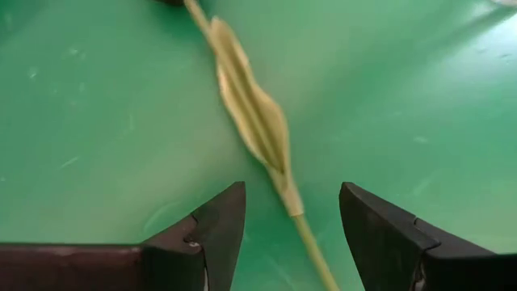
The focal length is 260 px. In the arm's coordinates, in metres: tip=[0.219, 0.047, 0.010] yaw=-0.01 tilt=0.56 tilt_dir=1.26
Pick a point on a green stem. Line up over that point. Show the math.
Green stem: at (282, 190)
Going straight down, the gripper lands at: (269, 194)
Error right in the picture ≈ 0.007 m
Error up in the picture ≈ 0.002 m
Picture right, in the arm's axes = (cos(yaw), sin(yaw)) = (cos(-0.01), sin(-0.01)) = (1.000, -0.010)
Picture up, in the arm's axes = (-sin(yaw), cos(yaw)) = (0.010, 1.000)
Move = error right * picture right + error up * picture up = 0.007 * (1.000, -0.010) + 0.002 * (0.010, 1.000) = (0.007, 0.002) m
New position = tip + move = (0.219, 0.047) + (0.007, 0.002) = (0.226, 0.049) m
Length of the move = sqrt(0.007^2 + 0.002^2) = 0.007 m
Already lined up (within 0.02 m)? 0.007 < 0.02, so yes
